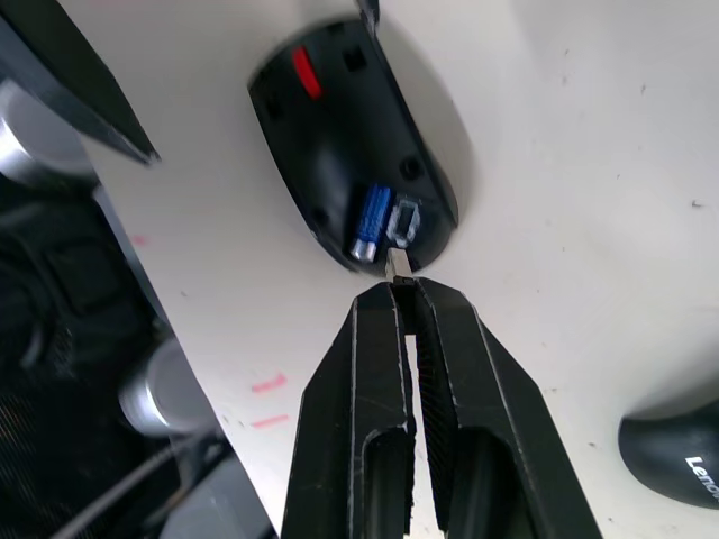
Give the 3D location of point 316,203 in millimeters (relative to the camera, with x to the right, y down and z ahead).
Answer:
(-17, -25, 178)

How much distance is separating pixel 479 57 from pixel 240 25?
10.2cm

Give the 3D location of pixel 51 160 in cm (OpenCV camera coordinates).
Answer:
(-24.1, -8.3, 34.4)

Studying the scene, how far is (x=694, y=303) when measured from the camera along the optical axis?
18.2 centimetres

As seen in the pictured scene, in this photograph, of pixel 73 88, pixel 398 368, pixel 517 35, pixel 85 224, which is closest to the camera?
pixel 398 368

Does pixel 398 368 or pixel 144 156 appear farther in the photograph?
pixel 144 156

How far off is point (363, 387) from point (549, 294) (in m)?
0.153

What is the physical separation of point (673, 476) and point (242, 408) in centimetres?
20.9

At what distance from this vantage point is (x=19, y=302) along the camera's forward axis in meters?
0.289

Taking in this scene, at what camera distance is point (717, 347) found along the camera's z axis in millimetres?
186

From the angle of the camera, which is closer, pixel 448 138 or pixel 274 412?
pixel 448 138

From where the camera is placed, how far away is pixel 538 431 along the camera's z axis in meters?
0.060

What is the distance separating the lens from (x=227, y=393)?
245mm

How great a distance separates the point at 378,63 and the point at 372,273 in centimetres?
8.2

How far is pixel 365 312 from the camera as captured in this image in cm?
7.8

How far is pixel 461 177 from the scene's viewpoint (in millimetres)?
188

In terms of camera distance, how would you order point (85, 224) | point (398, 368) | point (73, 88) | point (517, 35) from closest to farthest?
point (398, 368), point (73, 88), point (517, 35), point (85, 224)

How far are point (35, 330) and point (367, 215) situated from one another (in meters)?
0.270

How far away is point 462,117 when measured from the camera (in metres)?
0.182

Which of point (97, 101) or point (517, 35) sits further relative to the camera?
point (517, 35)

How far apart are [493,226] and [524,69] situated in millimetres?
63

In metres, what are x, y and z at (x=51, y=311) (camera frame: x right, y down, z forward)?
(-0.217, 0.033, 0.308)

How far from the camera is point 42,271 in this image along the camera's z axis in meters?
0.307
